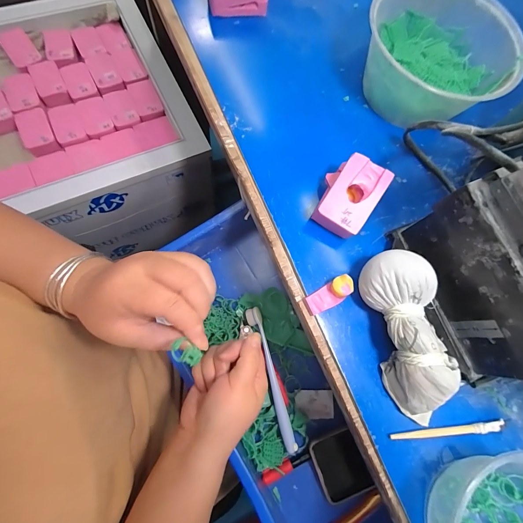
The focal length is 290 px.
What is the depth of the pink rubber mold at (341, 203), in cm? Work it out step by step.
Opposite edges: (370, 159), (325, 228)
True size across the line of sight ≈ 8.3 cm
Size in the image = √((370 - 325)² + (228 - 159)²) = 82 px
Depth = focal length × true size / size in the image = 290 × 8.3 / 82 = 29.4 cm
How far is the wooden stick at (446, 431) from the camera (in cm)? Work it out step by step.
Opposite edges: (391, 439), (504, 425)
True size across the line of sight ≈ 10.3 cm
Size in the image = √((504 - 391)² + (439 - 425)²) = 114 px
Depth = focal length × true size / size in the image = 290 × 10.3 / 114 = 26.2 cm
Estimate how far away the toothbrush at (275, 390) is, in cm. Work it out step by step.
Opposite edges: (250, 308), (294, 453)
True size across the line of sight ≈ 20.2 cm
Size in the image = √((294 - 250)² + (453 - 308)²) = 152 px
Depth = focal length × true size / size in the image = 290 × 20.2 / 152 = 38.5 cm
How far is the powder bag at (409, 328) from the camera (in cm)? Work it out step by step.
Opposite edges: (381, 252), (427, 426)
True size across the line of sight ≈ 15.9 cm
Size in the image = √((427 - 381)² + (426 - 252)²) = 180 px
Depth = focal length × true size / size in the image = 290 × 15.9 / 180 = 25.6 cm
